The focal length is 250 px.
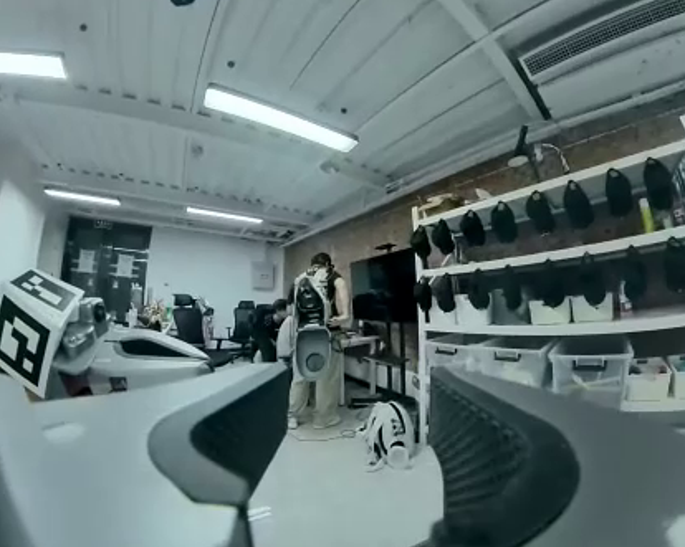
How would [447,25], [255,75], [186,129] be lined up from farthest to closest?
1. [186,129]
2. [255,75]
3. [447,25]

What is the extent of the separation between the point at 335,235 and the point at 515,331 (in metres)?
3.250

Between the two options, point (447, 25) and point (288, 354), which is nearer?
point (447, 25)

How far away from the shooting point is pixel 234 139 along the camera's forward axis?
79.73 inches

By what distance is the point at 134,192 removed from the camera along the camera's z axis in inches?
118.49

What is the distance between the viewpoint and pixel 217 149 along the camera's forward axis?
8.078 ft

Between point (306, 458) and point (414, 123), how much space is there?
3021mm

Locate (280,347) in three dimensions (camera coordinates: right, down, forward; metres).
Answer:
(-0.692, 0.835, 2.729)

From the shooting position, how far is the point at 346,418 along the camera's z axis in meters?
2.373

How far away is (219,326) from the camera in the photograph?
15.104 ft

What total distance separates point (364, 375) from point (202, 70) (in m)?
3.725

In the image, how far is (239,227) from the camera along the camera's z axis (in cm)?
448.3

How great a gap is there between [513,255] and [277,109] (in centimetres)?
212.5

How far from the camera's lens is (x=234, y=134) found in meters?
2.027

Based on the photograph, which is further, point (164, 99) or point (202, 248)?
point (202, 248)

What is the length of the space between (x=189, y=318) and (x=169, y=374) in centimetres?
324.6

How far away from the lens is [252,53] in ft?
4.188

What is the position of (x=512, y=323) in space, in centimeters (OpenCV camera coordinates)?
(104.4, 33.0, 135.0)

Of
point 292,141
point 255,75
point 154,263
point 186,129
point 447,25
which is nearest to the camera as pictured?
point 447,25

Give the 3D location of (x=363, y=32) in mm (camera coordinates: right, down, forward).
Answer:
(105, -1490, 1128)

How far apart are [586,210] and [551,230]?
8.89 inches

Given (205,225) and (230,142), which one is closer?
(230,142)

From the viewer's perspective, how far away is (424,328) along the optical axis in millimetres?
1871
